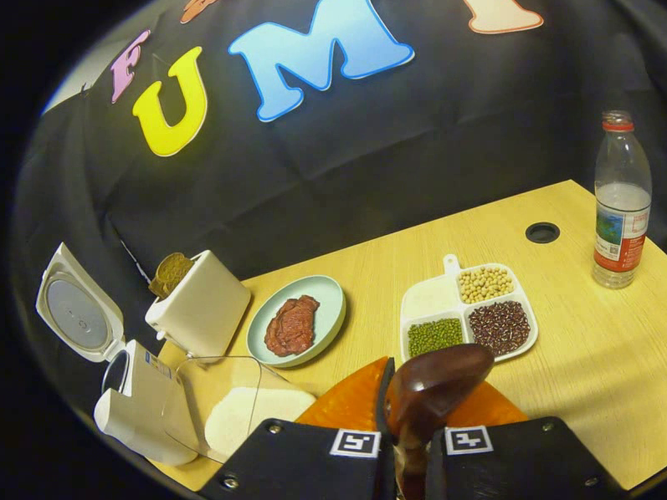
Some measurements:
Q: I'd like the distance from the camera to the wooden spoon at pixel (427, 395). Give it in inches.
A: around 2.6 inches
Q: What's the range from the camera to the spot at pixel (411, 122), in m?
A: around 0.391 meters
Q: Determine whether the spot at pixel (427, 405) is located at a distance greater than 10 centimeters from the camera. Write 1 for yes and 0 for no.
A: 0
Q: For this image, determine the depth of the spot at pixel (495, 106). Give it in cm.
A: around 32.4 centimeters
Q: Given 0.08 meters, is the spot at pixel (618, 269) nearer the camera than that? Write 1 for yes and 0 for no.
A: 0
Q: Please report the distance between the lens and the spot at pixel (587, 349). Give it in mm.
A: around 146 millimeters
